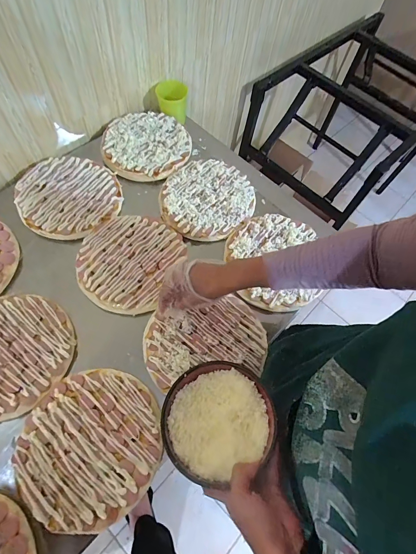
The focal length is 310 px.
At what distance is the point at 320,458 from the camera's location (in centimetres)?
30.3

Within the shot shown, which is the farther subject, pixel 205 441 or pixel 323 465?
pixel 205 441

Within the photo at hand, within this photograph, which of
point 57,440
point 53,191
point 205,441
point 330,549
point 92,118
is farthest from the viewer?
point 92,118

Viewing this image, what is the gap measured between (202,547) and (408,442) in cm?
119.9

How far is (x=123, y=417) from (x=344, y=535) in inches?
12.28

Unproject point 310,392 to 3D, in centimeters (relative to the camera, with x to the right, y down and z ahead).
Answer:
(11.4, 13.0, 34.3)

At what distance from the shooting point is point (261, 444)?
1.267 ft

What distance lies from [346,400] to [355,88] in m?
1.780

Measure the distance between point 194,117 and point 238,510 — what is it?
0.961 m

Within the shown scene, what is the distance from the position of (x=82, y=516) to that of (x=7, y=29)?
70.8 cm

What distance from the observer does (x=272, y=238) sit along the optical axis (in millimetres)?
613

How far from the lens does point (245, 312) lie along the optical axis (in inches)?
21.70

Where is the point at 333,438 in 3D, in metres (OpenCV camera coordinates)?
(0.124, 0.160, 0.304)

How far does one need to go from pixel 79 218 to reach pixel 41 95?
234 millimetres

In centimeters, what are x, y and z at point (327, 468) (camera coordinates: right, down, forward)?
(11.5, 18.4, 29.5)

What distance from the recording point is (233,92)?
39.56 inches

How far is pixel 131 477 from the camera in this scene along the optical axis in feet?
1.383

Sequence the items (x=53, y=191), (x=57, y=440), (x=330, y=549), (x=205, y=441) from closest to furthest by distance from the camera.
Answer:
1. (x=330, y=549)
2. (x=205, y=441)
3. (x=57, y=440)
4. (x=53, y=191)

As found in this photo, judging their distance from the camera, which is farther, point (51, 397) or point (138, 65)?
point (138, 65)

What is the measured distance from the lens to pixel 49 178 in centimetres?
62.3

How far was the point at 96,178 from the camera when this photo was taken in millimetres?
652

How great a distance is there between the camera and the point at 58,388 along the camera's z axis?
468 mm

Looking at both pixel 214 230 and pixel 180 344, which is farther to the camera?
pixel 214 230
